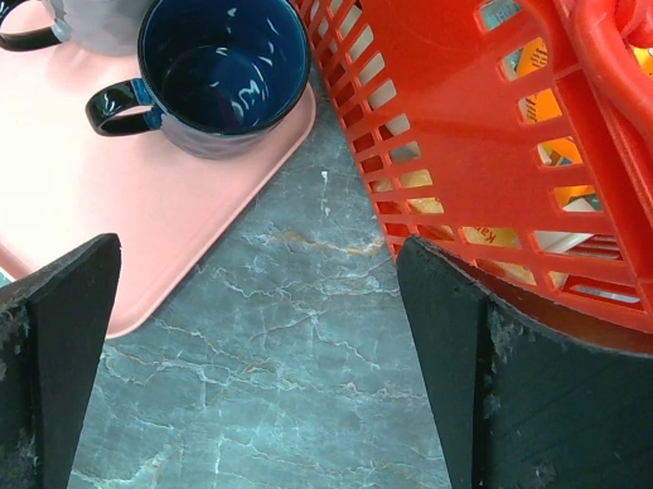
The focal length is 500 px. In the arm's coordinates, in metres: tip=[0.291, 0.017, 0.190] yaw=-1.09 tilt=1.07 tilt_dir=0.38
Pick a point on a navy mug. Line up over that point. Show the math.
Navy mug: at (222, 42)
Where the gripper would land: (209, 262)
Error right in the picture ~ 0.004 m
Error up in the picture ~ 0.138 m
Picture right, in the arm's axes = (cos(yaw), sin(yaw)) = (cos(-1.09), sin(-1.09)) = (0.462, -0.887)
Picture up, in the arm's axes = (-sin(yaw), cos(yaw)) = (0.887, 0.462)
Move = error right * picture right + error up * picture up = 0.004 * (0.462, -0.887) + 0.138 * (0.887, 0.462) = (0.124, 0.060) m
Target = tip + move = (0.291, 0.017) + (0.124, 0.060) = (0.415, 0.077) m
Distance to move = sqrt(0.124**2 + 0.060**2) = 0.138 m
Already lined up (within 0.02 m)? 0.138 >= 0.02, so no
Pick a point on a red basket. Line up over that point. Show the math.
Red basket: at (426, 97)
Where the gripper would land: (209, 262)
Error right in the picture ~ 0.082 m
Error up in the picture ~ 0.067 m
Picture right, in the arm's axes = (cos(yaw), sin(yaw)) = (cos(-1.09), sin(-1.09)) = (0.462, -0.887)
Picture up, in the arm's axes = (-sin(yaw), cos(yaw)) = (0.887, 0.462)
Move = error right * picture right + error up * picture up = 0.082 * (0.462, -0.887) + 0.067 * (0.887, 0.462) = (0.097, -0.042) m
Target = tip + move = (0.291, 0.017) + (0.097, -0.042) = (0.388, -0.025) m
Distance to move = sqrt(0.097**2 + (-0.042)**2) = 0.106 m
Already lined up (within 0.02 m)? 0.106 >= 0.02, so no
